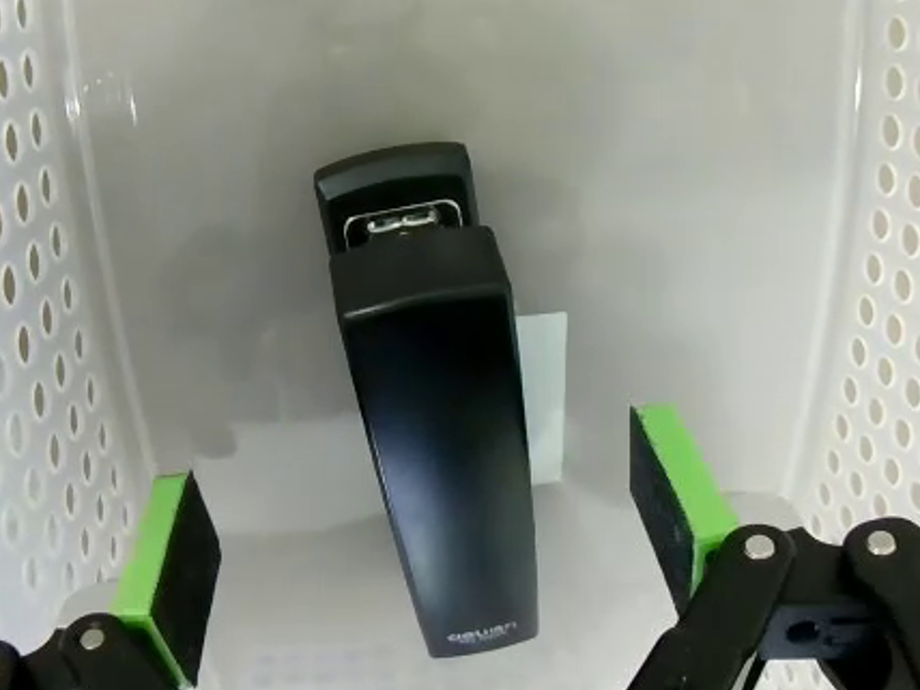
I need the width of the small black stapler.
About 29 millimeters.
